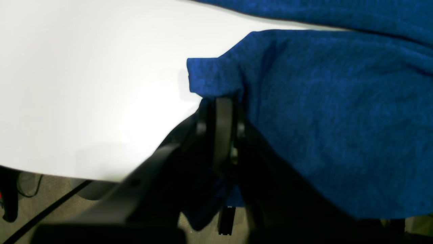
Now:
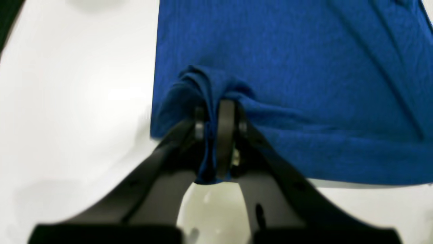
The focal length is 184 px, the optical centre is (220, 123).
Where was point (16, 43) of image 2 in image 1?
out of view
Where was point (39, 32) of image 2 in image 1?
out of view
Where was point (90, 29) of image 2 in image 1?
out of view
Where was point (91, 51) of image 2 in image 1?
out of view
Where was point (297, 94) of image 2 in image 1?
out of view
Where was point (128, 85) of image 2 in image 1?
out of view
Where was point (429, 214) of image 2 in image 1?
out of view
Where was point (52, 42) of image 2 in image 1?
out of view
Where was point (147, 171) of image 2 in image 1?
on the gripper
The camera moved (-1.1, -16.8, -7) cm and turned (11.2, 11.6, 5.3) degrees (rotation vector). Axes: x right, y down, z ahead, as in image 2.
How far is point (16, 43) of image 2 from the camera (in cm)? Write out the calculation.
Match in image 1: out of view, so can't triangulate
Depth ≈ 15.8 cm
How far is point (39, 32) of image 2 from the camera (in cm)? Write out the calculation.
Match in image 1: out of view, so can't triangulate
Depth ≈ 16.3 cm
